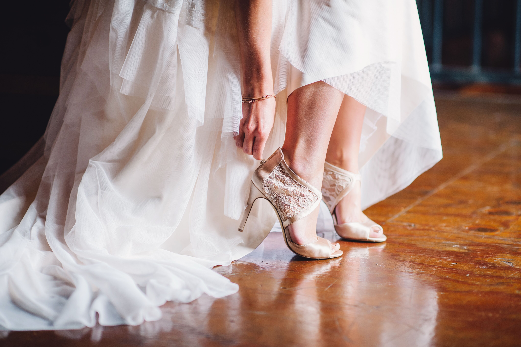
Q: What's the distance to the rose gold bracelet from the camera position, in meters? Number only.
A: 1.36
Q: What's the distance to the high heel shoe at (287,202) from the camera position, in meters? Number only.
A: 1.39
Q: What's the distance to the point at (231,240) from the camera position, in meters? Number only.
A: 1.43
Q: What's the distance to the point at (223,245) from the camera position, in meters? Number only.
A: 1.41
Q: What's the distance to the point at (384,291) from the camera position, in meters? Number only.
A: 1.26
